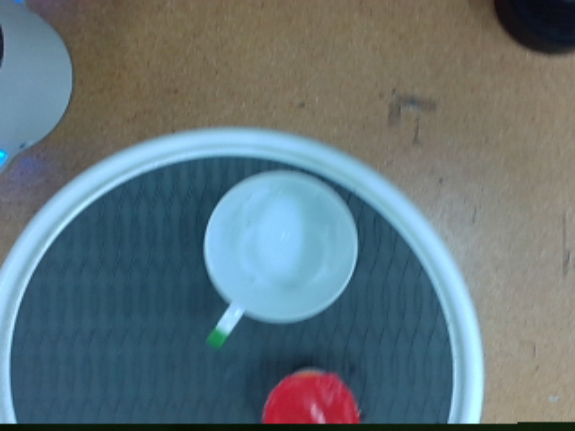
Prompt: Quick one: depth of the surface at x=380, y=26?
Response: about 524 millimetres

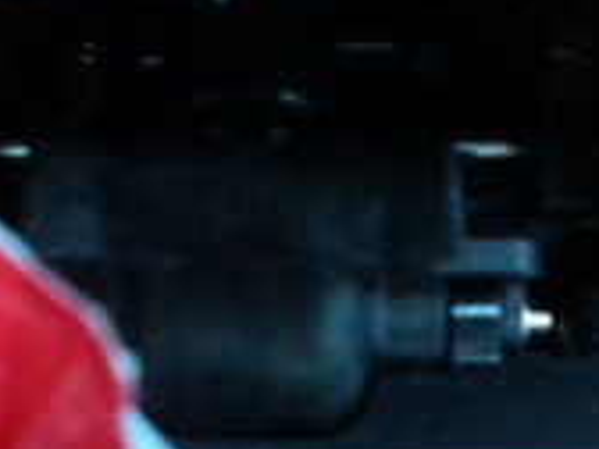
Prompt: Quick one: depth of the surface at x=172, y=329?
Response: about 98 millimetres

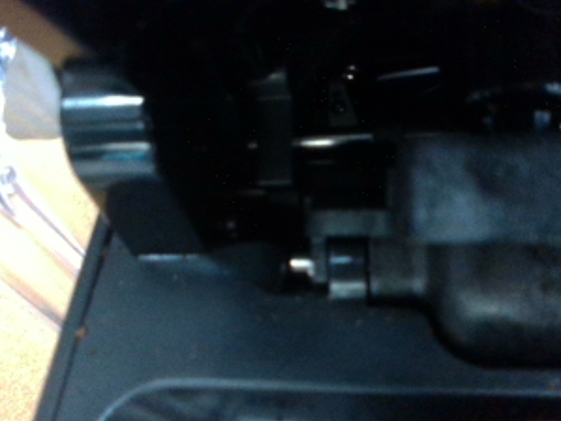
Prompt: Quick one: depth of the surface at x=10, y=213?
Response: about 119 millimetres

